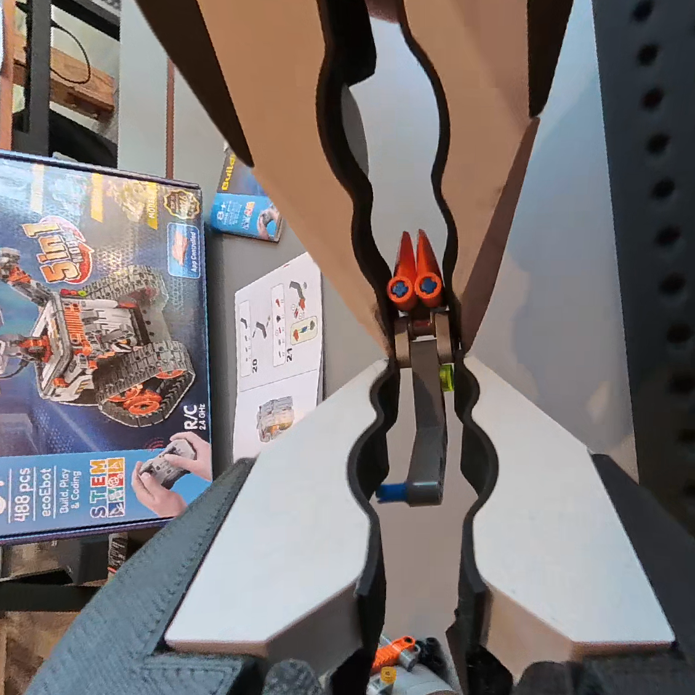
For the surface at (115,160) versus the surface at (409,545), closer to the camera is the surface at (409,545).
Seen from the camera, the surface at (606,620) lies at a depth of 6 cm.
In camera coordinates, the surface at (173,72) has a depth of 68 cm.
In this image, the depth of the surface at (87,92) is roughly 295 cm.
Between the surface at (87,92) and the surface at (606,620), the distance is 340 cm.
The range from the camera to the surface at (152,258) is 50 cm.
